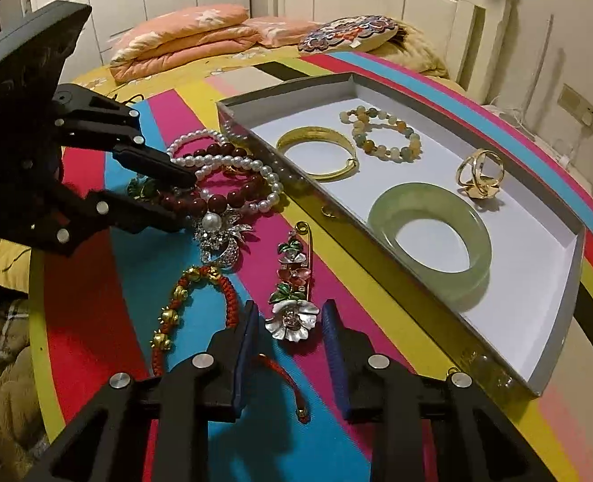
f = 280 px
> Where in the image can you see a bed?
(234, 61)
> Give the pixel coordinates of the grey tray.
(508, 376)
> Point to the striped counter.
(308, 461)
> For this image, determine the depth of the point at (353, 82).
276 mm
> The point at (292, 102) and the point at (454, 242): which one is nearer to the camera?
the point at (454, 242)
